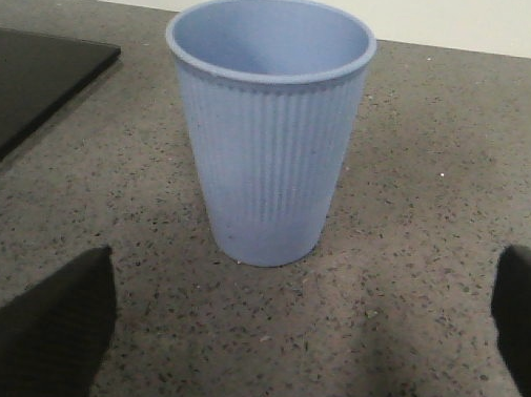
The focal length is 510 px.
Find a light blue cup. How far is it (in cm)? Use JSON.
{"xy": [270, 66], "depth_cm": 24.9}
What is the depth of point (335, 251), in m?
0.26
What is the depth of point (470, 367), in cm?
20.9
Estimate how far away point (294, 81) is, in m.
0.17
